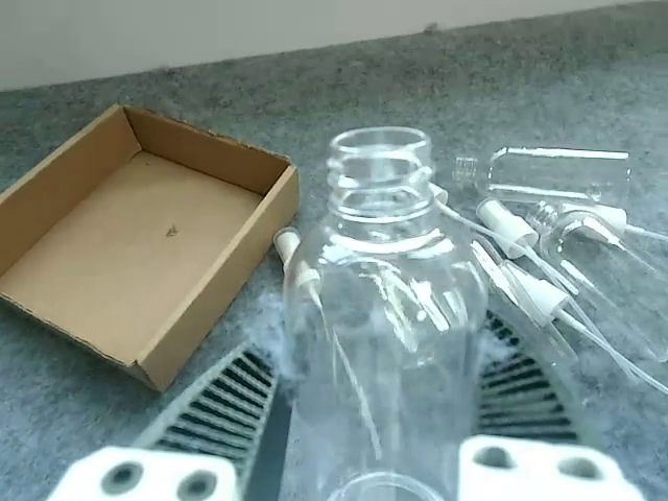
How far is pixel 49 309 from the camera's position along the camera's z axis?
11.33 inches

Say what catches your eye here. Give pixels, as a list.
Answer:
- clear bottle (381,278)

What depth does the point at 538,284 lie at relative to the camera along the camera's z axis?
0.277 m

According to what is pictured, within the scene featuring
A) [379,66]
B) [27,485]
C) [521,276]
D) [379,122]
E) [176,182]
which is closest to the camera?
[27,485]

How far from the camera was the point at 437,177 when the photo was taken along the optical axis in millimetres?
355

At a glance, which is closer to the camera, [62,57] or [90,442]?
[90,442]

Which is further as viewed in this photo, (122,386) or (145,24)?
(145,24)

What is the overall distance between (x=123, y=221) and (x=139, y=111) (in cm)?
8.2

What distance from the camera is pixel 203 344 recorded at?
27.4cm

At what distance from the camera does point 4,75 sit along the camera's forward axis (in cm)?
42.0

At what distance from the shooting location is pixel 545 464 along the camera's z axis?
0.242 ft

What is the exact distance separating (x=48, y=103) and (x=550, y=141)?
429 mm

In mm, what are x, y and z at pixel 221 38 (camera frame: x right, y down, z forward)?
(-103, -195, 436)

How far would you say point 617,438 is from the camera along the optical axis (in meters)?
0.240

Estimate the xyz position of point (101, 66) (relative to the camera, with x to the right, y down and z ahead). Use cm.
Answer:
(-21.2, -16.7, 43.2)

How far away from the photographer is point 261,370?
0.361ft

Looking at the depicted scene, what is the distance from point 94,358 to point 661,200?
1.277ft

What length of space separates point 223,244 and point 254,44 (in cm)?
23.2
